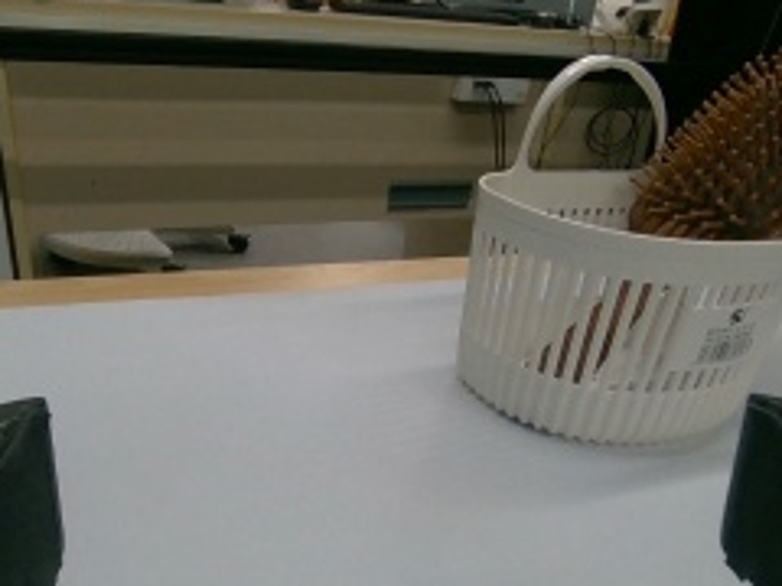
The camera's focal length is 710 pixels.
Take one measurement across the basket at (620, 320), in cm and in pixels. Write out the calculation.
Actual size ~ 15.2 cm
Edge pixels: (483, 176), (753, 370)
Apparent size = sqrt((753 - 483)**2 + (370 - 176)**2) = 332 px
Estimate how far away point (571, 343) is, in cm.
30.4
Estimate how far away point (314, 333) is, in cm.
41.3
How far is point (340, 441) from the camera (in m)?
0.316
